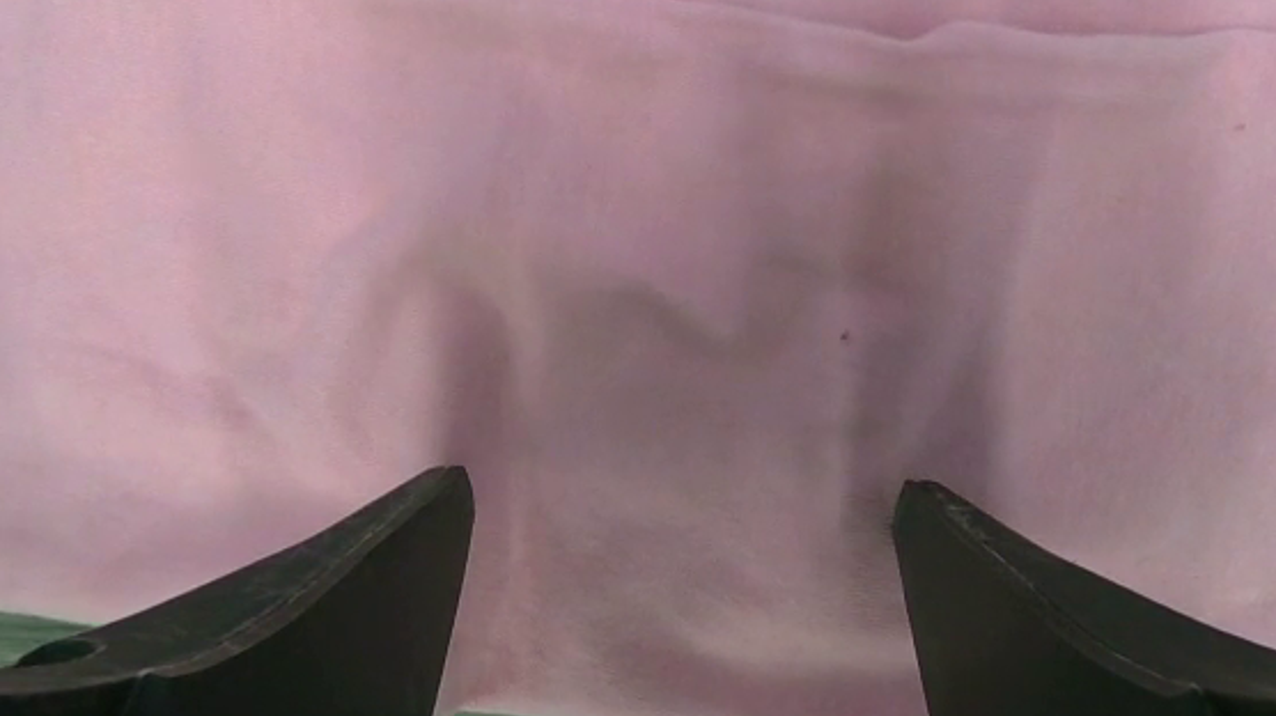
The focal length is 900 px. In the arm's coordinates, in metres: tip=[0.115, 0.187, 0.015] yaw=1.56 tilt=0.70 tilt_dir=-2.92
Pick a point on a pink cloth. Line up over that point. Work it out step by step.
Pink cloth: at (710, 196)
Spot straight below the gripper: (688, 495)
Gap right in the picture ≈ 0.002 m
Gap up in the picture ≈ 0.051 m
Picture right, in the arm's axes = (cos(yaw), sin(yaw)) = (cos(1.56), sin(1.56)) = (0.011, 1.000)
Picture up, in the arm's axes = (-sin(yaw), cos(yaw)) = (-1.000, 0.011)
Move = gap right * picture right + gap up * picture up = 0.002 * (0.011, 1.000) + 0.051 * (-1.000, 0.011) = (-0.051, 0.003) m
New position = tip + move = (0.115, 0.187) + (-0.051, 0.003) = (0.064, 0.190) m
Distance to move = sqrt((-0.051)^2 + 0.003^2) = 0.051 m
Lined up before the move (within 0.02 m)? 0.051 >= 0.02, so no
